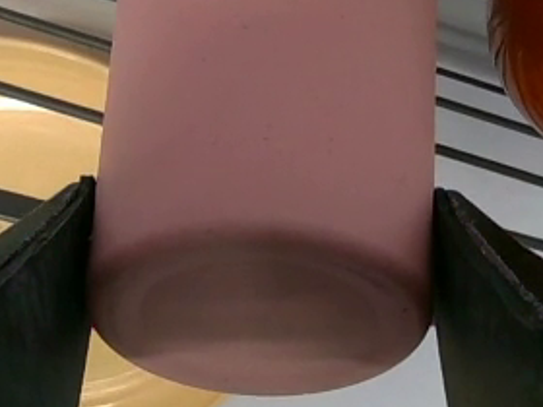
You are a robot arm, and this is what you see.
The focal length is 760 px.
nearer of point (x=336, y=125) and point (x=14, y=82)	point (x=336, y=125)
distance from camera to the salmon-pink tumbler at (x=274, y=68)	0.122 m
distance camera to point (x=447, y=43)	0.271 m
